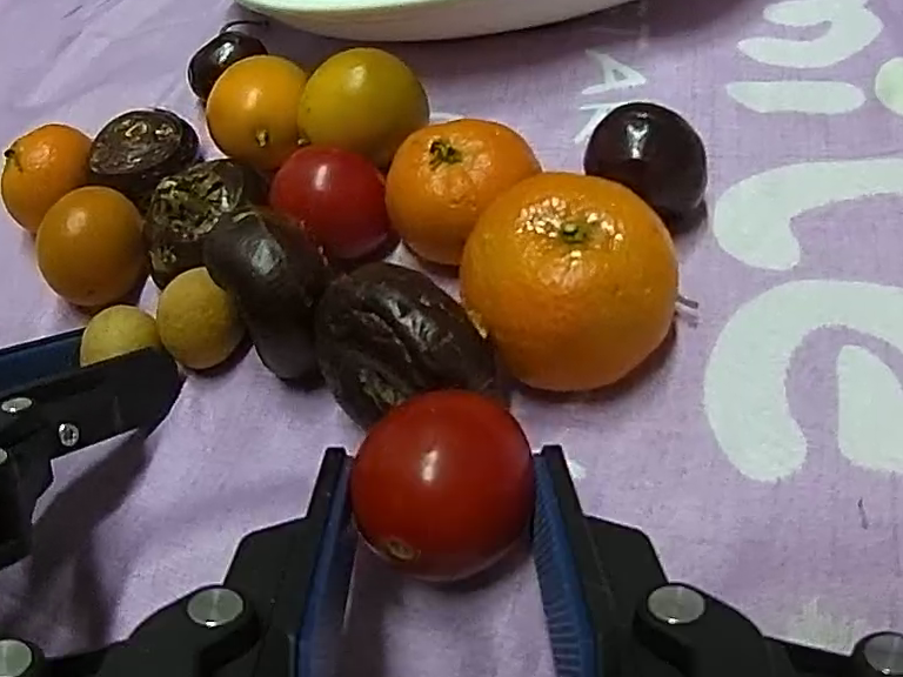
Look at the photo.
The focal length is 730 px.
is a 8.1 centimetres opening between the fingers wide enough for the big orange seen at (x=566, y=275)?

Yes

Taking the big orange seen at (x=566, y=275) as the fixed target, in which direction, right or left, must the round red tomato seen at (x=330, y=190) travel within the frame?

right

